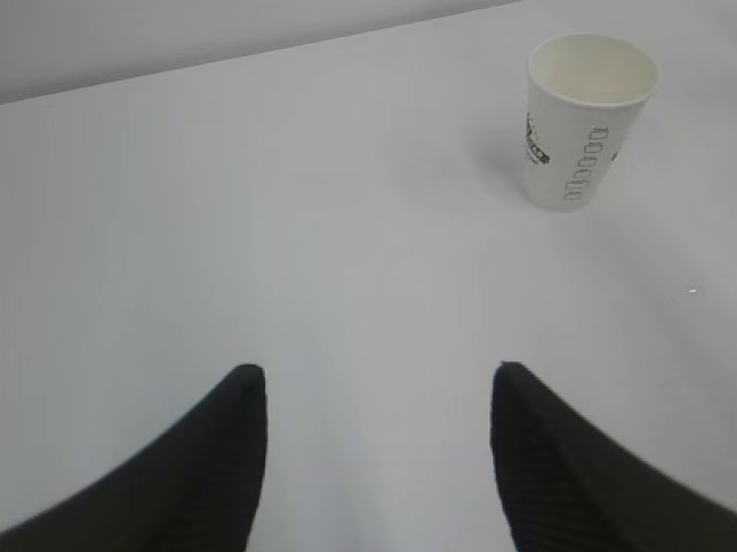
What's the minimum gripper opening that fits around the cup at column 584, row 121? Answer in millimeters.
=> 77
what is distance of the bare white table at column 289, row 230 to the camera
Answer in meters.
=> 0.470
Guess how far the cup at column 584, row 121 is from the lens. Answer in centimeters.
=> 37.8
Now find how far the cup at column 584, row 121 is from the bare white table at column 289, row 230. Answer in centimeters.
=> 23.8
